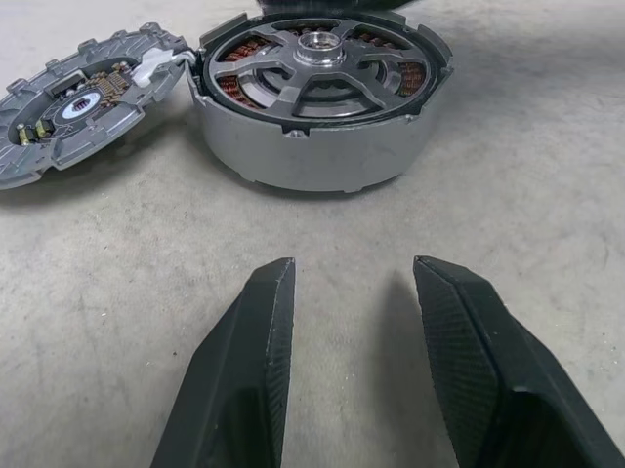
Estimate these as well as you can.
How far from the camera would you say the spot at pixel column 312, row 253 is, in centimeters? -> 11.5 cm
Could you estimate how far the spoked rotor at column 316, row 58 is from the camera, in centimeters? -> 13.0 cm
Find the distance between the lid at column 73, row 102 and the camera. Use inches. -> 5.8 in
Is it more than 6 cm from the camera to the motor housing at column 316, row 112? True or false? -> True
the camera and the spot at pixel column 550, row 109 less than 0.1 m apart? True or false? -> False
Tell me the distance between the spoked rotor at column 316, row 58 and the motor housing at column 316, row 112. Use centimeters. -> 2.3 cm
